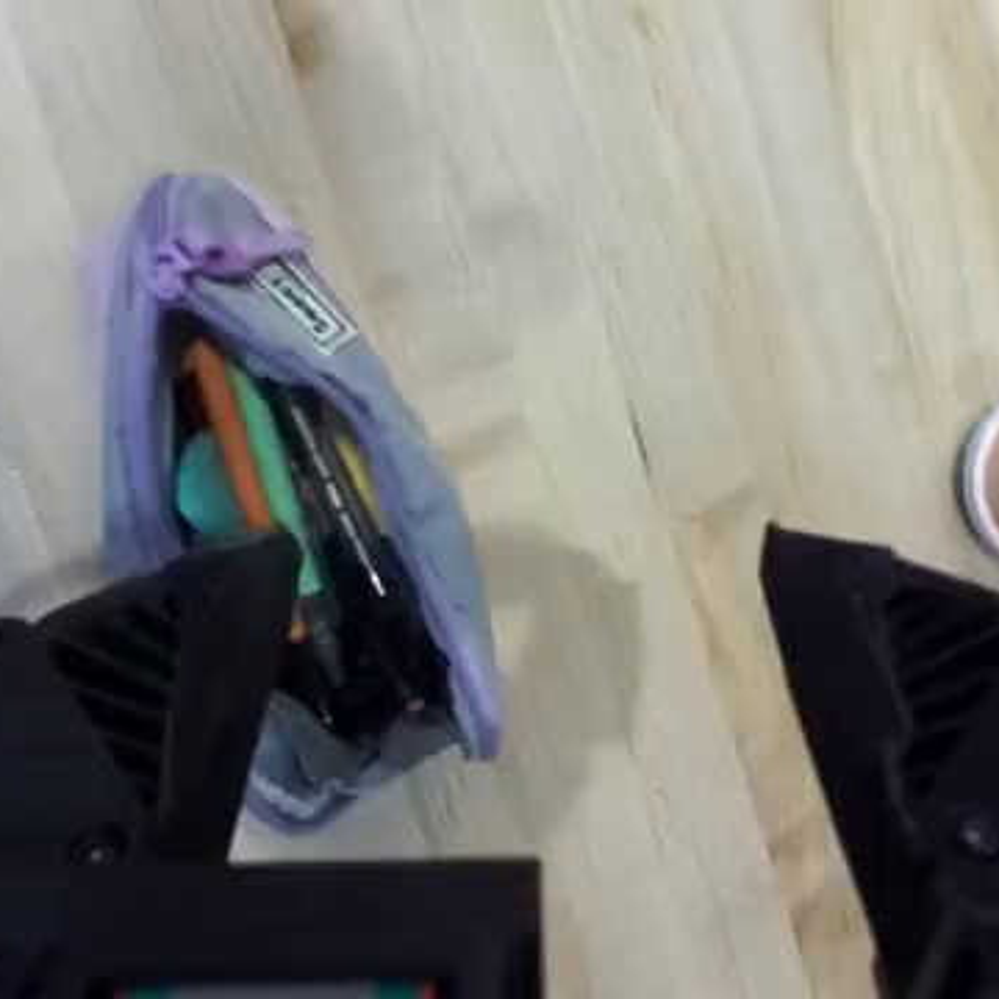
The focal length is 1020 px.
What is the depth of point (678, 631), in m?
0.43
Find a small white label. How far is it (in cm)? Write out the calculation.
Position in the image: (281, 281)
Edge pixels: (264, 266), (343, 344)
Size in the image = √((343 − 264)² + (344 − 266)²) = 111 px
Real size ≈ 3.6 cm
Distance = focal length × real size ÷ size in the image = 1020 × 3.6 ÷ 111 = 33.1 cm
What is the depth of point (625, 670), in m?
0.42
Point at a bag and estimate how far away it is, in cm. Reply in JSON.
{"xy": [201, 259], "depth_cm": 28.7}
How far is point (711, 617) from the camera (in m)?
0.43
